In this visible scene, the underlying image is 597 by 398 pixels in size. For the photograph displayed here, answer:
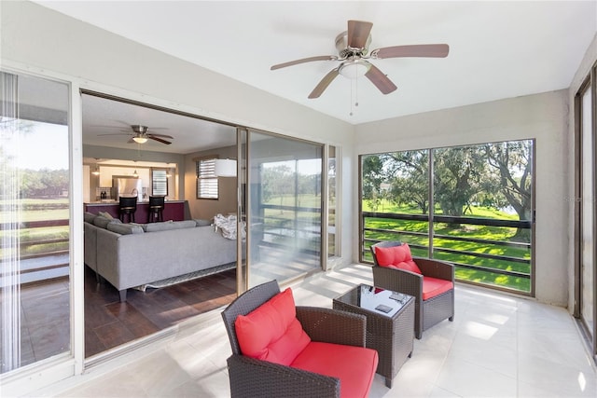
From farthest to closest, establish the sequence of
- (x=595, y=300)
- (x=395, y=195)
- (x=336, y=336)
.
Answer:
1. (x=395, y=195)
2. (x=595, y=300)
3. (x=336, y=336)

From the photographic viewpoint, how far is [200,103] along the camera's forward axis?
2789mm

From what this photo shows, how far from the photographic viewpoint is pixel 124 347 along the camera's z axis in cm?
237

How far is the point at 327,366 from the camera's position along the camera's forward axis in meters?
1.53

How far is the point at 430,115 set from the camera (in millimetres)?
4270

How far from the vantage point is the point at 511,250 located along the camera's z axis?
3.79 meters

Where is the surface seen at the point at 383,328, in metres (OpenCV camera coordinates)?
(0.62, 0.94, 1.96)

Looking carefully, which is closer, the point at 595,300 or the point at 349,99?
the point at 595,300

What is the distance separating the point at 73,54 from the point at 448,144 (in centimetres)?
447

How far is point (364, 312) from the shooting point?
2.08 m

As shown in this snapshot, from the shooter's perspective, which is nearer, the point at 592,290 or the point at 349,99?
the point at 592,290

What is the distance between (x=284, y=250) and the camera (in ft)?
13.0

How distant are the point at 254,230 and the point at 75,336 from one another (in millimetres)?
1938

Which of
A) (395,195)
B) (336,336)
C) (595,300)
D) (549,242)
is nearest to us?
(336,336)

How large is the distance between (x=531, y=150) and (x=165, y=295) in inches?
204

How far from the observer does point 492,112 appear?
3.73m

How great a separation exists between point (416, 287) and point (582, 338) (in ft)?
5.30

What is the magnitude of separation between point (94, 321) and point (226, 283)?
63.7 inches

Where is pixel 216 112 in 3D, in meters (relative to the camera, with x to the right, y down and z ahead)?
(-0.88, -0.94, 2.94)

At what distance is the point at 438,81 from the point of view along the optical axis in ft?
10.2

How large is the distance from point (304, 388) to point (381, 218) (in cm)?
407

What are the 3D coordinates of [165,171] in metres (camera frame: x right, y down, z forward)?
(-4.50, -0.92, 9.19)

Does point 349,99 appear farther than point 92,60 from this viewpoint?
Yes
